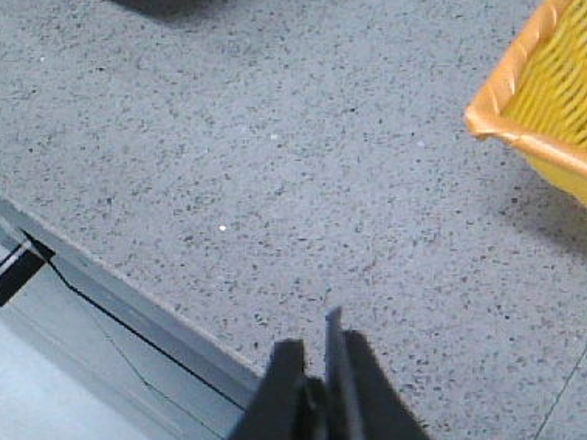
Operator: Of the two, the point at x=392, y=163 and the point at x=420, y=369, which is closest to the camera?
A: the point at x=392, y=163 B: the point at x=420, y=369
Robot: B
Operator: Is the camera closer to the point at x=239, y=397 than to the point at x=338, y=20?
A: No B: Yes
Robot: B
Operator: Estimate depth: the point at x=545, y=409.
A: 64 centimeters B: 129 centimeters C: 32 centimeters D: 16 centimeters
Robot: C
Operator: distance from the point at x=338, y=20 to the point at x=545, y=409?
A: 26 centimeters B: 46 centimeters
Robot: A
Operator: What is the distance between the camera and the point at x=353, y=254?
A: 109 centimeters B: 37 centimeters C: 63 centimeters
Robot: B
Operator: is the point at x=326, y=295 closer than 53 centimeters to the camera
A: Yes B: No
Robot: A
